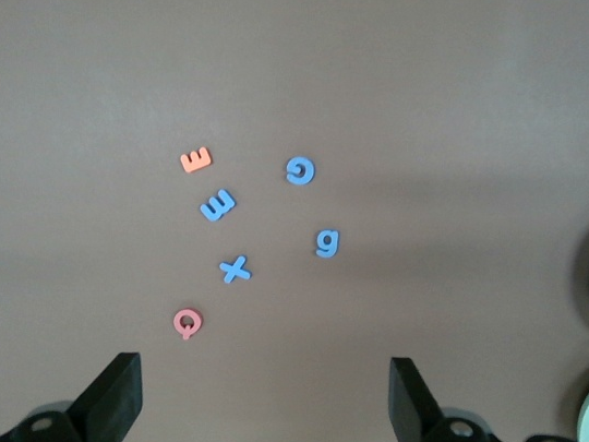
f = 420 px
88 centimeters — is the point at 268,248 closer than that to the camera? Yes.
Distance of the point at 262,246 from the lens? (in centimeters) About 50.7 centimeters.
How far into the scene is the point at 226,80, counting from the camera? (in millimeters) About 475 millimeters.
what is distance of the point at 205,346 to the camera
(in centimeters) About 52.6 centimeters.
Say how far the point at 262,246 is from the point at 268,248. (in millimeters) About 8 millimeters.
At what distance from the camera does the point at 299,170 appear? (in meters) About 0.488 meters.
